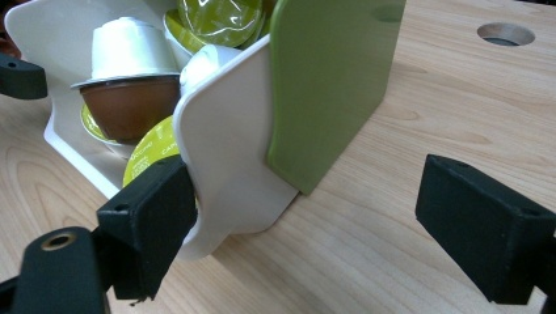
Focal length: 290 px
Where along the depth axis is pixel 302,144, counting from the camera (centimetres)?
14.3 centimetres
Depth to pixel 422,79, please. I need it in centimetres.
25.7 centimetres
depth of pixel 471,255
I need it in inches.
3.0 inches
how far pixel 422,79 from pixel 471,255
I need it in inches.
8.7 inches
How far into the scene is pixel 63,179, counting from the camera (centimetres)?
22.1 centimetres
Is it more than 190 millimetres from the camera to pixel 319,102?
no
